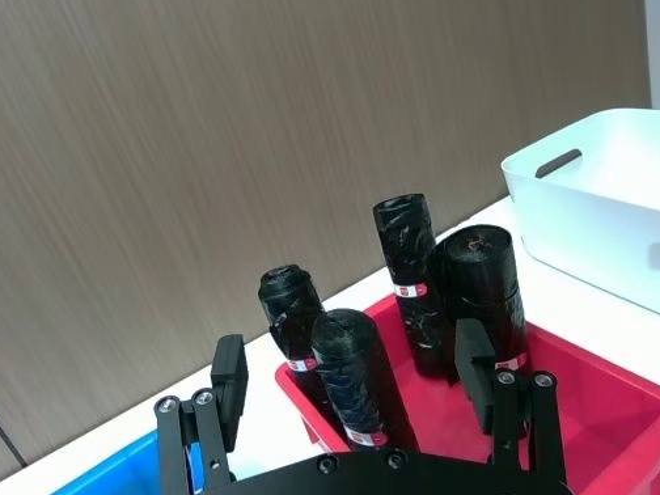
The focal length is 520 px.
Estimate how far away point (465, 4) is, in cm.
64.9
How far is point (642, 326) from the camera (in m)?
0.450
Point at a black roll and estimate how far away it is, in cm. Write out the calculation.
Position in the image: (355, 368)
Endpoints: (329, 395), (392, 374)
Apparent span = sqrt((392 - 329)^2 + (395 - 374)^2) = 66 px
Actual span ≈ 4.0 cm
Depth = focal length * actual span / apparent span = 520 * 4.0 / 66 = 31.5 cm
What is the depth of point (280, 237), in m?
0.596
